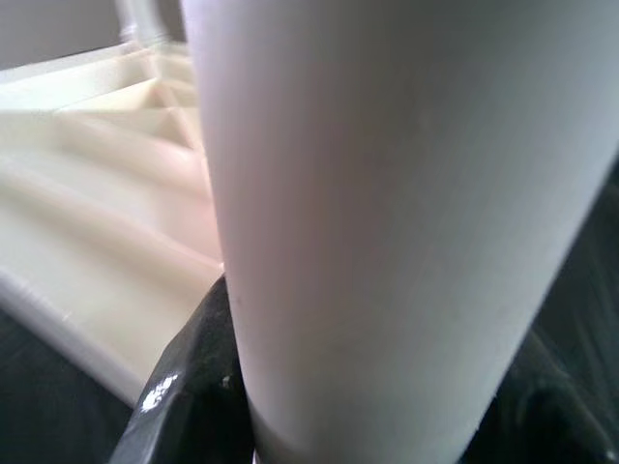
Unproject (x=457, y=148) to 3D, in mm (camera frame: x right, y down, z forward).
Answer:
(17, -9, 45)

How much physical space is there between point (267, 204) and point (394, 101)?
0.021 metres

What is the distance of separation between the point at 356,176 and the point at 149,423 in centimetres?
4.4

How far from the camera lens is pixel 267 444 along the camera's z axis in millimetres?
61

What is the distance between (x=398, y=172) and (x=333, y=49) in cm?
1.6

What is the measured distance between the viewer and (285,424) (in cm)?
5.6

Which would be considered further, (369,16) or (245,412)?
(245,412)

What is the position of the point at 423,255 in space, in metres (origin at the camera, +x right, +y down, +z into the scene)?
(0.015, 0.004, 0.052)

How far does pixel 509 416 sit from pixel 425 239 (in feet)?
0.098

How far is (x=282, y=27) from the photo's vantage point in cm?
4.2

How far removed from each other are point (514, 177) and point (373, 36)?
2.4cm

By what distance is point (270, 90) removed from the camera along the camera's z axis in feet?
0.151

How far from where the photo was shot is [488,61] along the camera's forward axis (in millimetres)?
41

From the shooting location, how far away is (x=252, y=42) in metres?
0.045

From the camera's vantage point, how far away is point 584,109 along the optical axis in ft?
0.148

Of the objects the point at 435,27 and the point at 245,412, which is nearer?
the point at 435,27

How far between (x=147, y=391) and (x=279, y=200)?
35 mm

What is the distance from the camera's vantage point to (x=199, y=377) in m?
0.057

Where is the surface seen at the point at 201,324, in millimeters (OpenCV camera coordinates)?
(-18, 16, 64)

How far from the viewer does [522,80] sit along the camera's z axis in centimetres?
4.2
